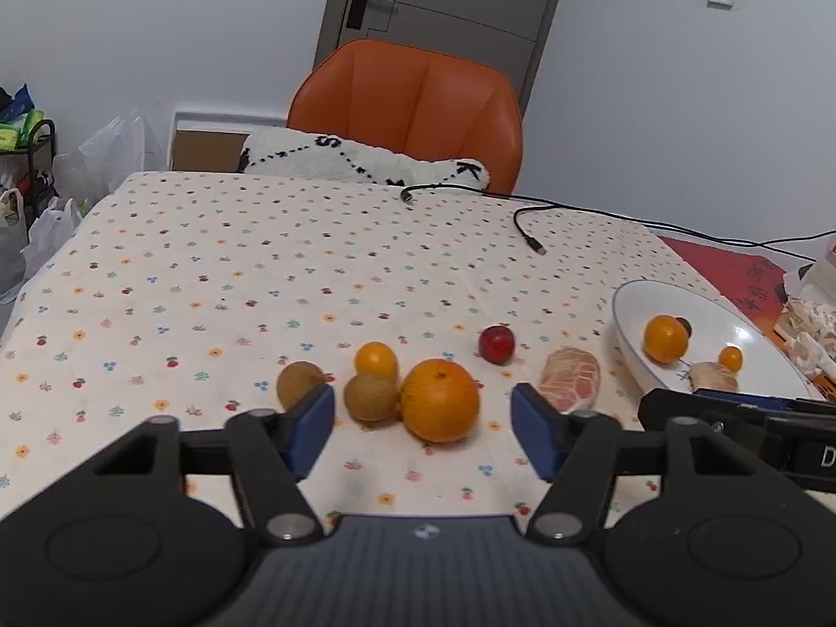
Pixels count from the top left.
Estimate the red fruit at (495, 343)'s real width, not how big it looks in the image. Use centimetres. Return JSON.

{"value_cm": 2.5}

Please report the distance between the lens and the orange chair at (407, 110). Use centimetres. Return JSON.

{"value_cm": 92.8}

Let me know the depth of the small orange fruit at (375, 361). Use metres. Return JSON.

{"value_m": 0.246}

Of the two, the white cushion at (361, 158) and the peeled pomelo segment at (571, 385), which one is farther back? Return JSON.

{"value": "white cushion"}

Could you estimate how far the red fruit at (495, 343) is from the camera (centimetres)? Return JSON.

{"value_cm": 29.2}

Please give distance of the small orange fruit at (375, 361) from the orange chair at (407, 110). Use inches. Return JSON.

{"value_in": 31.4}

